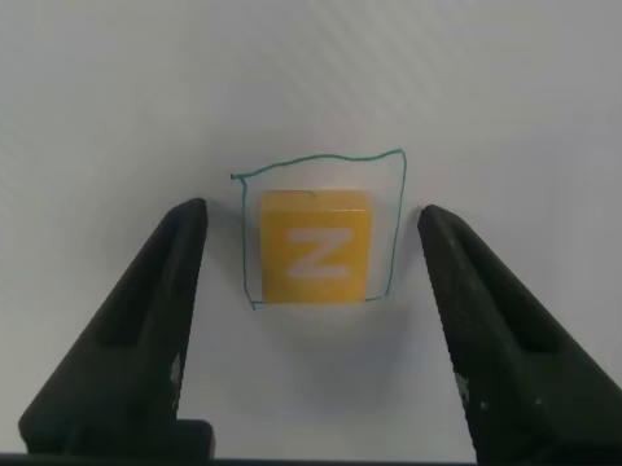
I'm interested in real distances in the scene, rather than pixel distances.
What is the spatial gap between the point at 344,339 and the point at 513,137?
0.08 m

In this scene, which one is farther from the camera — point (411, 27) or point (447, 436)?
point (447, 436)

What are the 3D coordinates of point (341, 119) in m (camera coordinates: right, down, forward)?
(0.008, -0.031, 0.118)

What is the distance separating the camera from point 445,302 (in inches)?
4.35

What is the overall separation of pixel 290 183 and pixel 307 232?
17mm

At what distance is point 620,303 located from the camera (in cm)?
15.6

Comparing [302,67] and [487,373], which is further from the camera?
[302,67]

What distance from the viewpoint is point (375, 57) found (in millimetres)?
112

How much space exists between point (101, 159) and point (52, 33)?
0.03 m

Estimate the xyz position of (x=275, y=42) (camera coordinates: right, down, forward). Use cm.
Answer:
(-0.9, -4.9, 10.8)

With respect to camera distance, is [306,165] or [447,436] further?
[447,436]

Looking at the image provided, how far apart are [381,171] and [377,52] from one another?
3.2 cm

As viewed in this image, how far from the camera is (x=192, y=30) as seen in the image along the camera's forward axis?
0.342ft

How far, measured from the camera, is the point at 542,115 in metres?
0.12

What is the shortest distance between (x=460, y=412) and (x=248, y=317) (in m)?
0.10

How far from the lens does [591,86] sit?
4.77 inches

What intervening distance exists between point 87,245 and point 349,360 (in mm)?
98

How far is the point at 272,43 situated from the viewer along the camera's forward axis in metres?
0.11

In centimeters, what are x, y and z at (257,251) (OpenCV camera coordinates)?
(-1.7, 0.6, 13.3)

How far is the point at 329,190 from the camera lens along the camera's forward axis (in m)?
0.13

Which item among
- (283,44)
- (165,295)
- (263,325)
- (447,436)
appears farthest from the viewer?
(447,436)

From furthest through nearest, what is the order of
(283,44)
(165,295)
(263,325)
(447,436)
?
(447,436)
(263,325)
(283,44)
(165,295)

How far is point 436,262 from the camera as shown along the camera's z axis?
11.7cm
